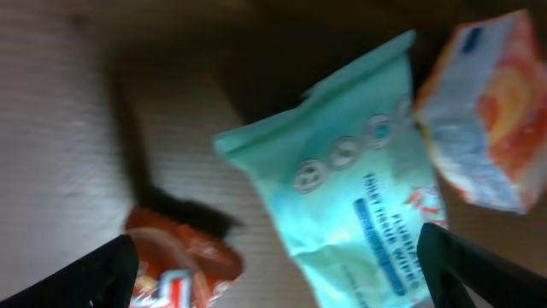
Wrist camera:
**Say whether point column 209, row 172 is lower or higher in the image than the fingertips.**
Higher.

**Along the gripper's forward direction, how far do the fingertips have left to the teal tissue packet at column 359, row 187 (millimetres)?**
~23mm.

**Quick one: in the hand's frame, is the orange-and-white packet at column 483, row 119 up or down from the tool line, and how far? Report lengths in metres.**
Up: 0.040m.

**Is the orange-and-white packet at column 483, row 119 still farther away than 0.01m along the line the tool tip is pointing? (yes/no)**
Yes.

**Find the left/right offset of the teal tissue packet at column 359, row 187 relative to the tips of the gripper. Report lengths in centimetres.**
Right: 3.5cm.

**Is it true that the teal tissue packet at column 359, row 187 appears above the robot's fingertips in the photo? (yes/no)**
Yes.

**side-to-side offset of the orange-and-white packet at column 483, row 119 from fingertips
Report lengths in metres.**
Right: 0.080m.

